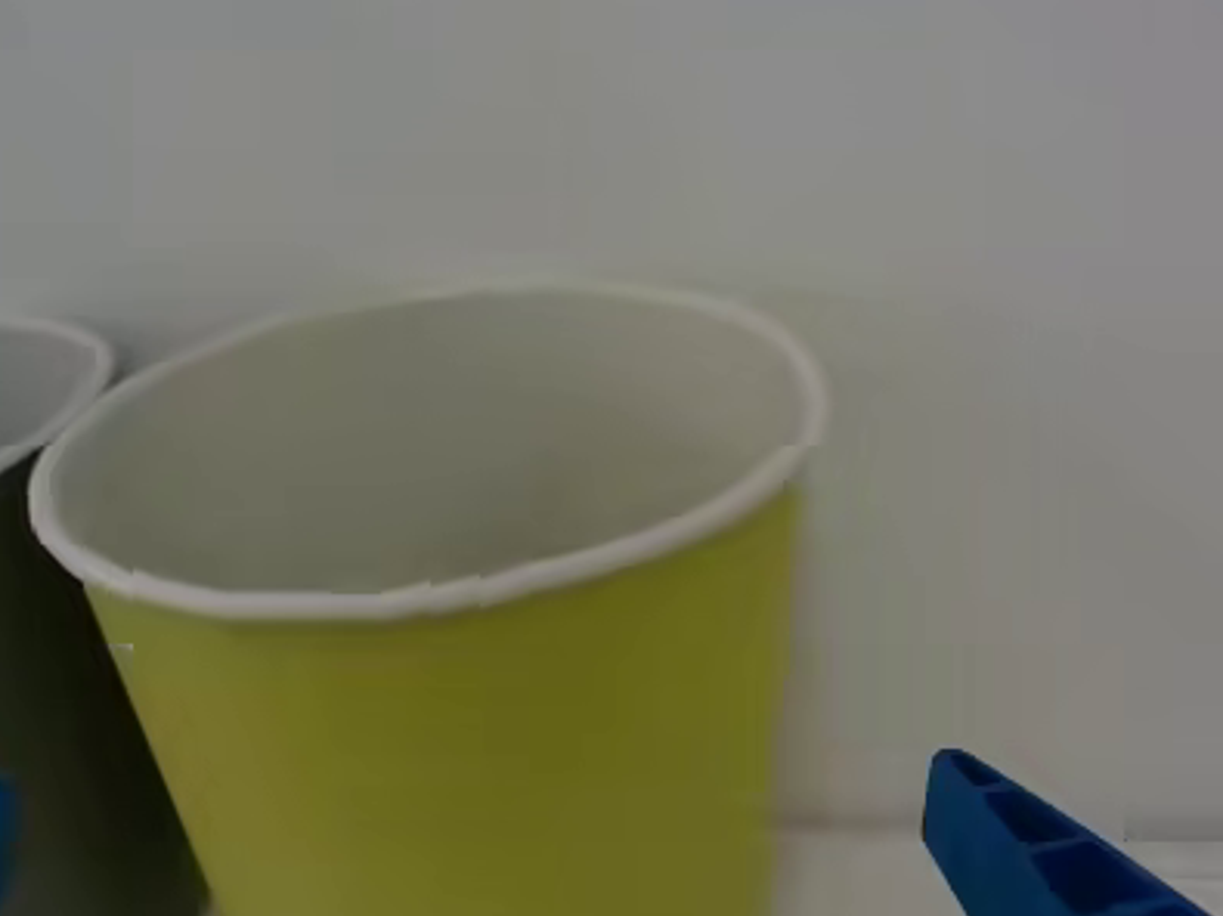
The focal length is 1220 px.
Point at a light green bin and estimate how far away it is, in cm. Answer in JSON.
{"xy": [484, 849], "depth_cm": 27.5}
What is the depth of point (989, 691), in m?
0.455
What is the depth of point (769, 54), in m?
0.369
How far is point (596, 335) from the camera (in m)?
0.403
